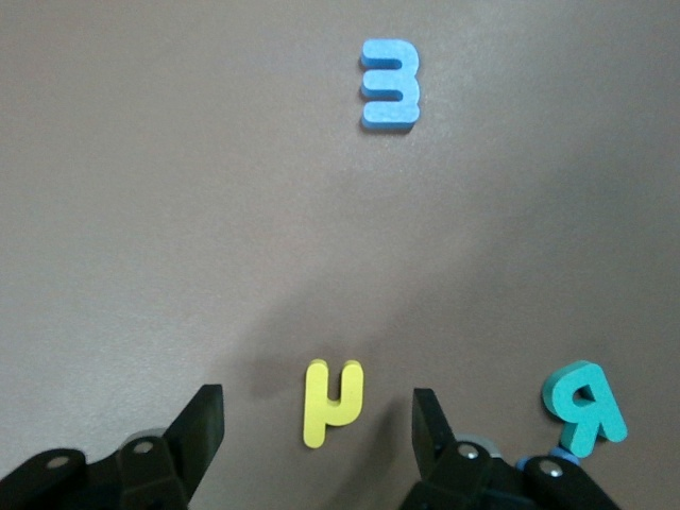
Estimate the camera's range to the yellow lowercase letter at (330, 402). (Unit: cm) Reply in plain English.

16.9 centimeters, roughly.

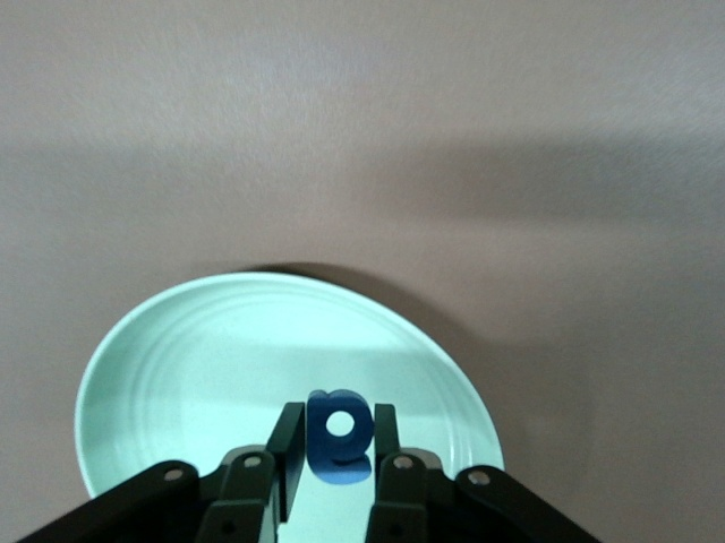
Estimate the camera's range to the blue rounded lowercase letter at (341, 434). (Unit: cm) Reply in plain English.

15.9 centimeters, roughly.

